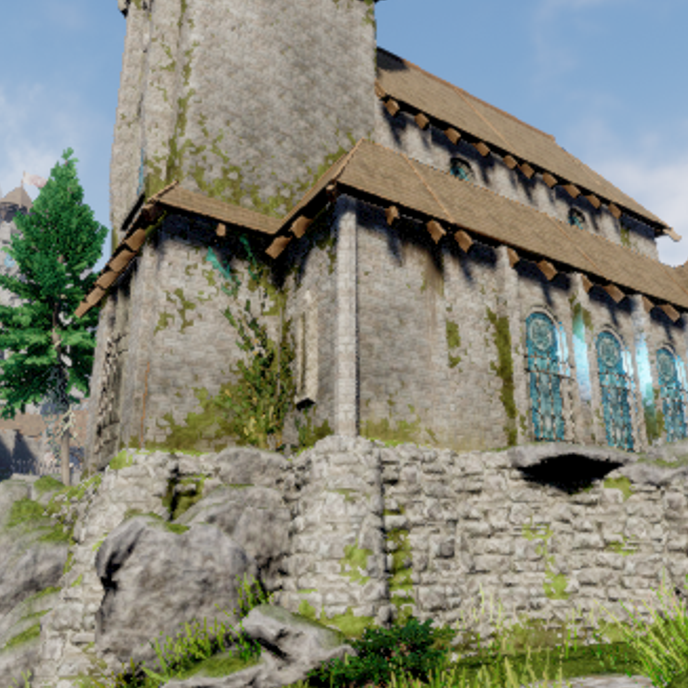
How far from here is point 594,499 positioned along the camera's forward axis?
14.4 metres

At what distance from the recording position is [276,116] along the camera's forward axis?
19598mm

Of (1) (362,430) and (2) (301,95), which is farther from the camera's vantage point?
(2) (301,95)

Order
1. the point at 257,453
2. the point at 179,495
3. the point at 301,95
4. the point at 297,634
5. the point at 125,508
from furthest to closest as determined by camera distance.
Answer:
1. the point at 301,95
2. the point at 257,453
3. the point at 179,495
4. the point at 125,508
5. the point at 297,634

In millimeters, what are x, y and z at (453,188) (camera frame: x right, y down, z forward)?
(3287, -4509, 19537)

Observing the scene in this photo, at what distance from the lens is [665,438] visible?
19247 mm

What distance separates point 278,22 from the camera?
2069cm

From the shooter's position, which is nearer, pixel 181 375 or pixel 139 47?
pixel 181 375

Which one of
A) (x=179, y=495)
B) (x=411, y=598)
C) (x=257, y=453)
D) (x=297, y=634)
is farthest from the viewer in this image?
(x=257, y=453)

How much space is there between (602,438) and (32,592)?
1443cm

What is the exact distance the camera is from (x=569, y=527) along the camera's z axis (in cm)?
1440

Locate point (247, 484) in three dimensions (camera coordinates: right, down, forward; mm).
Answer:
(-1973, 3048, 14756)

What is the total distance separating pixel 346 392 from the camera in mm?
14287

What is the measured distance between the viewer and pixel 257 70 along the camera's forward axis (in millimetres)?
19743

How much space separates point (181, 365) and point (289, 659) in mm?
7650

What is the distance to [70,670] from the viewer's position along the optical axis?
12.0m

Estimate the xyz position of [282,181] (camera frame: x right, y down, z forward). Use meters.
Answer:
(-1.53, -4.40, 19.05)

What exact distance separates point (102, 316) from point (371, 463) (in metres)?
10.9

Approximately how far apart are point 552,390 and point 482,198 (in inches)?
247

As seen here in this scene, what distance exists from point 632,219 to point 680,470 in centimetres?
1733

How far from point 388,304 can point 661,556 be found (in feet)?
26.9

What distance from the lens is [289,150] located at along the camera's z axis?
19.5 meters
